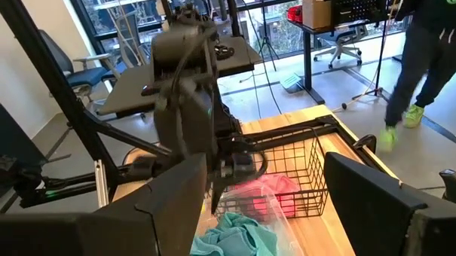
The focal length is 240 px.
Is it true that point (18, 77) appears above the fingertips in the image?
Yes.
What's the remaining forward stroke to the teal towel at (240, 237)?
193 millimeters.
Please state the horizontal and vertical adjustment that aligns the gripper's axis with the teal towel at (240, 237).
20 millimeters to the left, 247 millimeters down.
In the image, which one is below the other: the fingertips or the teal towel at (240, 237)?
The teal towel at (240, 237).
